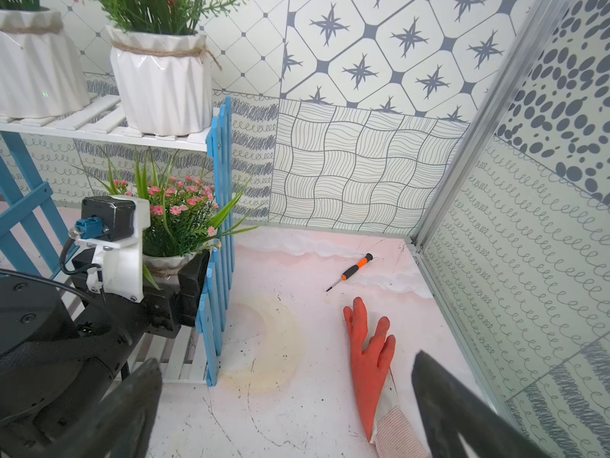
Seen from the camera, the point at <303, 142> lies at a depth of 529 millimetres.
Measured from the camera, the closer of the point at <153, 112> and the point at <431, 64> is the point at <153, 112>.
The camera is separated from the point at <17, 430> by 143 millimetres.
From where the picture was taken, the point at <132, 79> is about 213 millimetres away.
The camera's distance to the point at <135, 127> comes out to 243 millimetres.
